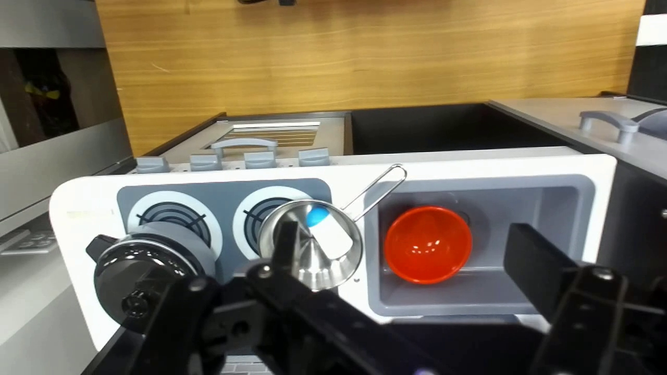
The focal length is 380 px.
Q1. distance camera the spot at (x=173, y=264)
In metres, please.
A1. 0.408 m

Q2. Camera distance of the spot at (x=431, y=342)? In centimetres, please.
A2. 8.9 cm

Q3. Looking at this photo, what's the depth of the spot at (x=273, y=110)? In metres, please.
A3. 0.920 m

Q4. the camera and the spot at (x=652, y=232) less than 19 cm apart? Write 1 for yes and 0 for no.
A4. 0

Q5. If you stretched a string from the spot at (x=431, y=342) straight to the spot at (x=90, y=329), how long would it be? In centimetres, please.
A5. 60.0 cm

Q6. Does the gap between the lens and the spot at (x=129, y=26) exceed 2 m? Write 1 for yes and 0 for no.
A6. 0

